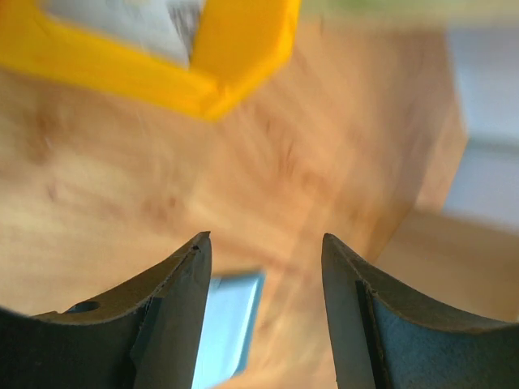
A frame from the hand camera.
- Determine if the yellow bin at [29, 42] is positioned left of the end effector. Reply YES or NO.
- YES
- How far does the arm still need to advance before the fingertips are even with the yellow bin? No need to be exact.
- ~0.05 m
